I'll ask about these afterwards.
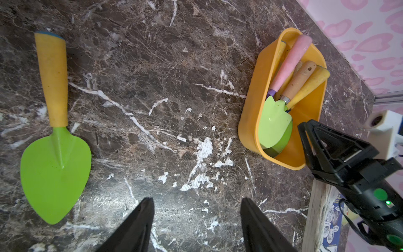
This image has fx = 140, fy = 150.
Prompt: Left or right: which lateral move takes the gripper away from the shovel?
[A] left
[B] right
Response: [B]

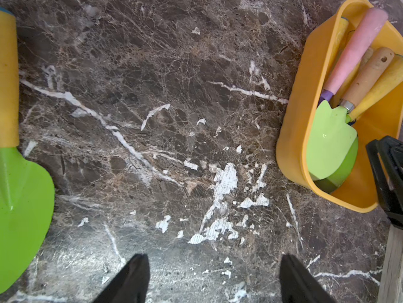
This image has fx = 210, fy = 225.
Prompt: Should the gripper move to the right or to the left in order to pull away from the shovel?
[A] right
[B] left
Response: [A]

